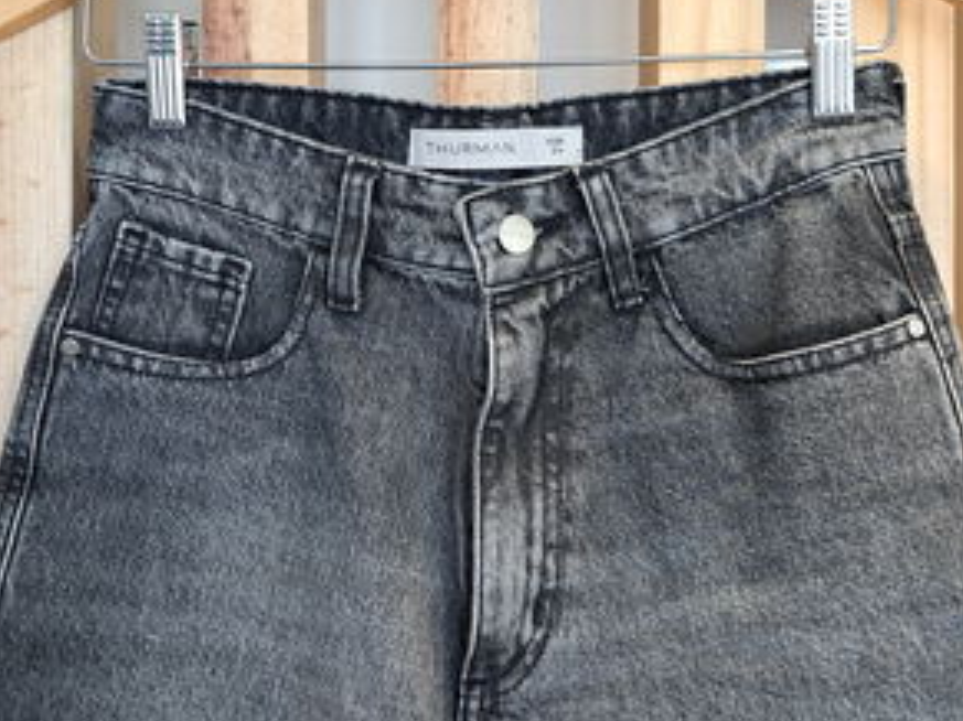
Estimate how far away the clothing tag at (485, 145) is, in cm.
51.2
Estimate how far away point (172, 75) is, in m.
0.510
